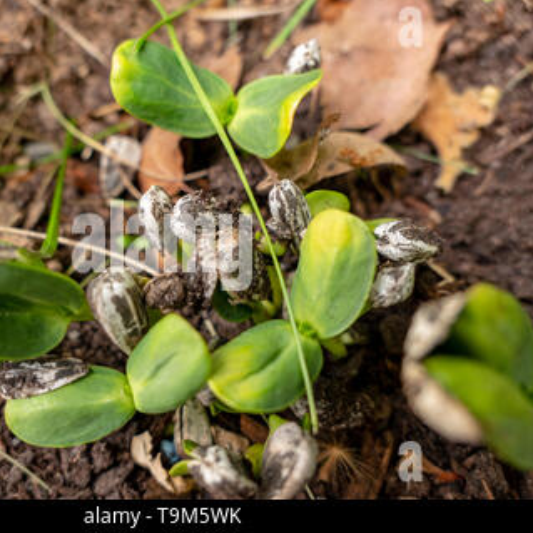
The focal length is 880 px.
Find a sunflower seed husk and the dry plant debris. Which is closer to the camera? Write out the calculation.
Sunflower seed husk: at (428, 386), depth ≈ 8.7 cm
Dry plant debris: at (455, 122), depth ≈ 13.9 cm
Depths: 8.7 < 13.9
Answer: sunflower seed husk
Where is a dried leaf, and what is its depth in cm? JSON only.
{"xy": [331, 157], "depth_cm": 12.9}
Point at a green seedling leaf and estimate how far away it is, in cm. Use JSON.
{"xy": [10, 309], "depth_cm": 10.7}
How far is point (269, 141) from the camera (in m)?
0.114
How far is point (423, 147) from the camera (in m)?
0.140
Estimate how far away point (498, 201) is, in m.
0.133
